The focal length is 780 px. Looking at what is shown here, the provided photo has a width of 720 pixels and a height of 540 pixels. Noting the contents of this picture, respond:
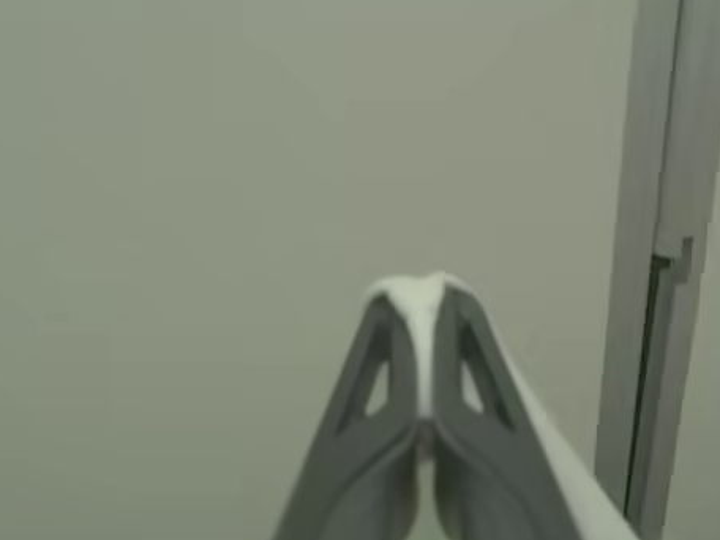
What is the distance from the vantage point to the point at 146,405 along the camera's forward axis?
0.551 meters

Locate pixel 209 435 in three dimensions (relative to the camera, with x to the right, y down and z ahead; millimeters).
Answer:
(-103, 114, 561)

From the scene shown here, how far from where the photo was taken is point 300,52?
47.8cm

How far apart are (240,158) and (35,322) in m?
0.174

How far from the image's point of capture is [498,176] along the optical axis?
508mm

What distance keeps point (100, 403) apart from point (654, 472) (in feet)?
1.361

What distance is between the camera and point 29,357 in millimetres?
537

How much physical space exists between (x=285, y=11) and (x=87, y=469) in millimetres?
342

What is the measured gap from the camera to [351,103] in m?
0.488

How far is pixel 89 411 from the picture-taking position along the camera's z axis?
1.809ft

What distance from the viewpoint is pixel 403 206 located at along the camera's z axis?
1.679ft

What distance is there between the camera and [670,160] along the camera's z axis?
51.1 centimetres

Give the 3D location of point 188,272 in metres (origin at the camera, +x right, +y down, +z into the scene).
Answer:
(-0.109, 0.000, 0.521)

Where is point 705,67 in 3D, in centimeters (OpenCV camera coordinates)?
(23.1, -13.7, 49.2)

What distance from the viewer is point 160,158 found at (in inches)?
19.52

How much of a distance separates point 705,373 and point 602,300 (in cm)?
10.7

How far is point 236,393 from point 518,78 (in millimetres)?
287

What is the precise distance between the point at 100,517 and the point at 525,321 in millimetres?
335
